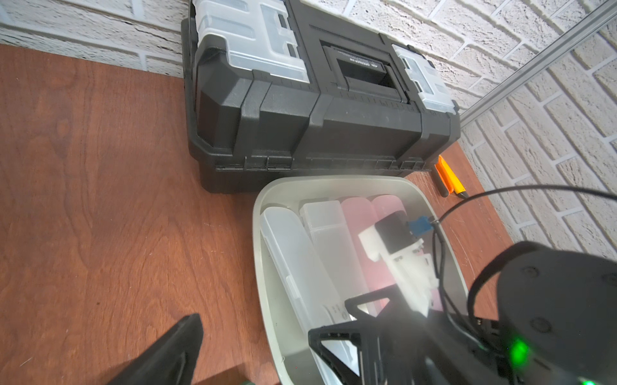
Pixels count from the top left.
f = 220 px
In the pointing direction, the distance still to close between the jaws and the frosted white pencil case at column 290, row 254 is 171 millimeters.
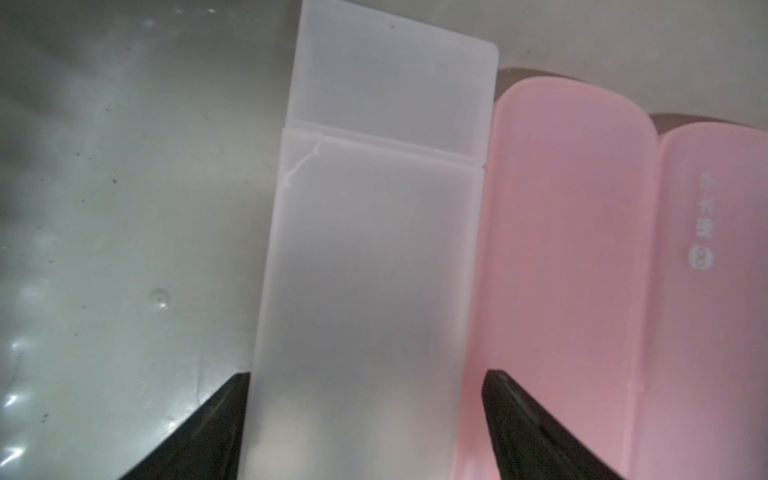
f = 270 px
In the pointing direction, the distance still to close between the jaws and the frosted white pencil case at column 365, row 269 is 31 millimeters.
